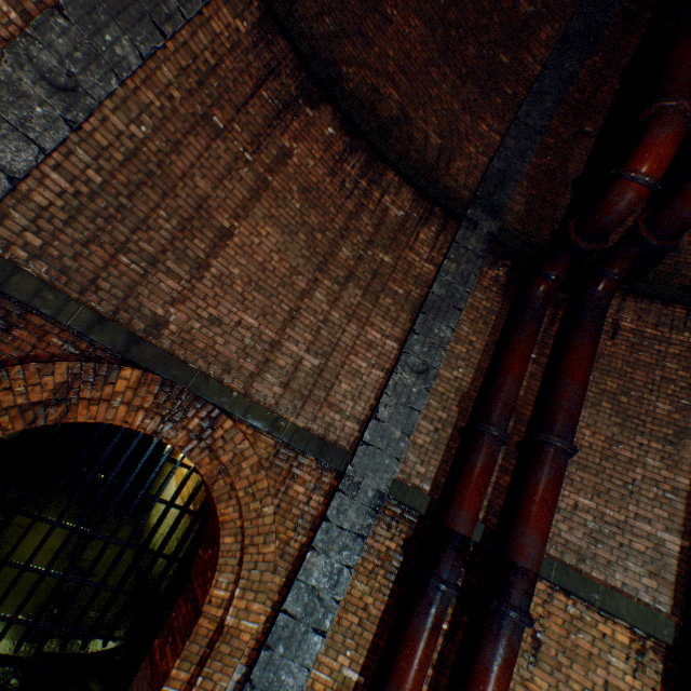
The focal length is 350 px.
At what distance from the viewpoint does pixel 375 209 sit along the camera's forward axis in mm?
5988

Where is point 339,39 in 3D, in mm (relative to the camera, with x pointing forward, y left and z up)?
(5656, 97, 5011)

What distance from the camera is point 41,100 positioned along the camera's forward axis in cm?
321

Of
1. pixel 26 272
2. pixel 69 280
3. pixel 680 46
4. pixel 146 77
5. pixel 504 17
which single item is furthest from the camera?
pixel 504 17

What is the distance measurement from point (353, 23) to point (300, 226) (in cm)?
368

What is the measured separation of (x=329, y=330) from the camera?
5.36 meters

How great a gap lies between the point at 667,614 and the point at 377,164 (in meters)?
7.61

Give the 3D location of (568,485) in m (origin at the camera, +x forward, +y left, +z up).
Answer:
(5.12, -3.30, -2.07)

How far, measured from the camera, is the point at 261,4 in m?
4.82

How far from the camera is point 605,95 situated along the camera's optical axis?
6941 mm

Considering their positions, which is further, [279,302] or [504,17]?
[504,17]

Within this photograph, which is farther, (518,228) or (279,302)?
(518,228)

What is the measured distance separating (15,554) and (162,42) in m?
10.6

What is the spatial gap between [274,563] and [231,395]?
89.7 inches

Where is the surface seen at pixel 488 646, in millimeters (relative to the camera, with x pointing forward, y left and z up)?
(3967, -1643, -3452)

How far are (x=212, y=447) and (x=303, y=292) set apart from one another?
2.52 m

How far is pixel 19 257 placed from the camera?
11.2 feet

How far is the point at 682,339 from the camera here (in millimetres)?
5660

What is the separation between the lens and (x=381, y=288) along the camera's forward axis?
19.1ft

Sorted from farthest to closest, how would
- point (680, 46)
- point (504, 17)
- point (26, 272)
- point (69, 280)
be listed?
point (504, 17) → point (680, 46) → point (69, 280) → point (26, 272)

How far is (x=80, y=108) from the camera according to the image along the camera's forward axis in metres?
3.43

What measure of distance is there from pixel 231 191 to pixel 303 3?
3.23 m

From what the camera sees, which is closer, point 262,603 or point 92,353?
point 92,353
